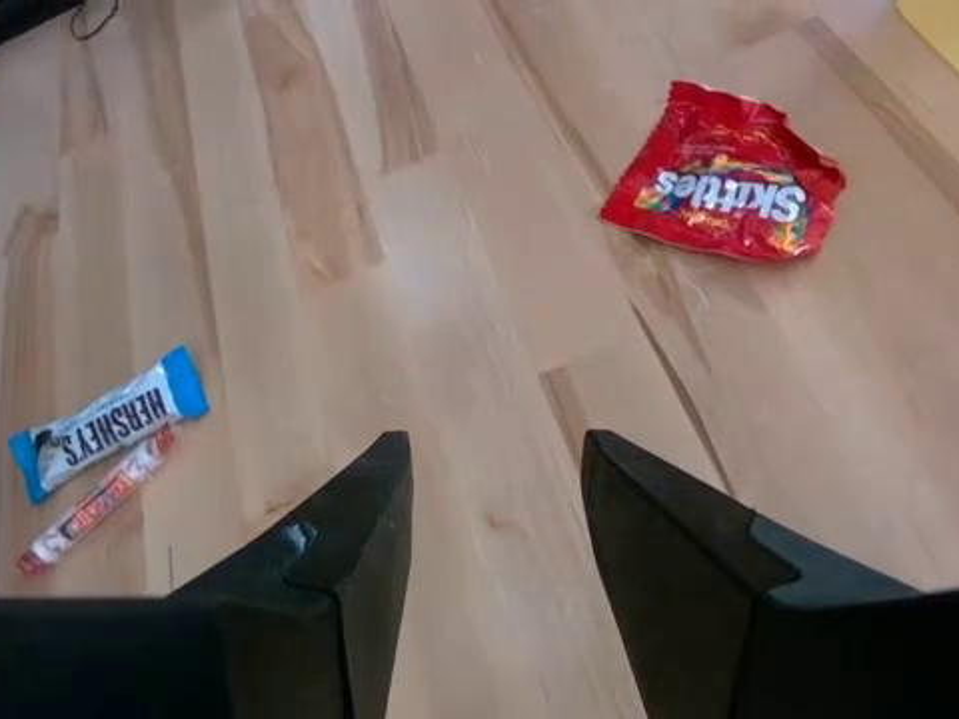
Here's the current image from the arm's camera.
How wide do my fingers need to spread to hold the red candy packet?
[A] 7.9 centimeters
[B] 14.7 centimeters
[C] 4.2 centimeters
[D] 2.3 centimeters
A
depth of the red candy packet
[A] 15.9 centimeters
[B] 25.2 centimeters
B
